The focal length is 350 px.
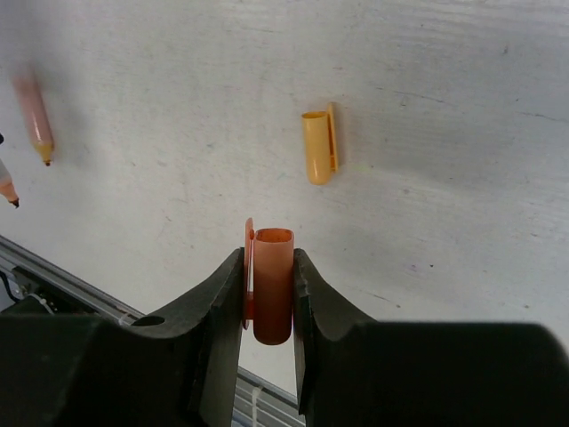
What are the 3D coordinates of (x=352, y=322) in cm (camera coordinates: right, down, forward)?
(1.5, 2.2, 7.5)

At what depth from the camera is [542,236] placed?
174mm

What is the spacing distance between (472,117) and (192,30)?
0.18 meters

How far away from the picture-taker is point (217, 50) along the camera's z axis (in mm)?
220

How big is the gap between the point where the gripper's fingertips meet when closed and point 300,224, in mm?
100

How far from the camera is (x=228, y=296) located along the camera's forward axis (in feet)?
0.32

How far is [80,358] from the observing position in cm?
3.5

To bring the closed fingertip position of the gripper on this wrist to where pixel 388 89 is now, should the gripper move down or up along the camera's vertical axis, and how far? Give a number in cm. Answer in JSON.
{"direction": "up", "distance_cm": 8.4}

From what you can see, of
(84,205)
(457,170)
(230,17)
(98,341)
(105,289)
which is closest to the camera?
(98,341)

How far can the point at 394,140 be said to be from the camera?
0.19 metres

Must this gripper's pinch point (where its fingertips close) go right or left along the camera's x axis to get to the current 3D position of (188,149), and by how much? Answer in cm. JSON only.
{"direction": "left", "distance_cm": 6.8}

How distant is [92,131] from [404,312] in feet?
1.01

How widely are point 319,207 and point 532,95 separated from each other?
0.419 ft

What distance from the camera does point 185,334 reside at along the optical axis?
6.1cm

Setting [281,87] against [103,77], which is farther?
[103,77]

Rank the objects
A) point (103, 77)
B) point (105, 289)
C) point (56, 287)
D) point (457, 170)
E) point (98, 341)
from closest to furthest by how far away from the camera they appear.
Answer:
point (98, 341), point (457, 170), point (103, 77), point (105, 289), point (56, 287)

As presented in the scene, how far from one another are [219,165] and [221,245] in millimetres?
74

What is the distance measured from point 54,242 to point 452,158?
19.39 inches

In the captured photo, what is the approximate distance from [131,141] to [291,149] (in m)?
0.16

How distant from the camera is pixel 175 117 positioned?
0.859ft

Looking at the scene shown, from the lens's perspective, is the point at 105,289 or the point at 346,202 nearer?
the point at 346,202

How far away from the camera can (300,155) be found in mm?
224

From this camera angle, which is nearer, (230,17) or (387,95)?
(387,95)

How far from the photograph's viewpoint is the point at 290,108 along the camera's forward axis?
0.21 meters

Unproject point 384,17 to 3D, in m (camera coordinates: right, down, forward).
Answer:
(0.049, -0.098, 0.168)

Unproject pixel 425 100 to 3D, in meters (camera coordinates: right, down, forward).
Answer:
(0.071, -0.060, 0.174)

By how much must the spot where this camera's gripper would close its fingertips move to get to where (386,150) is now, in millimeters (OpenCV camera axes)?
(63, -55, 46)
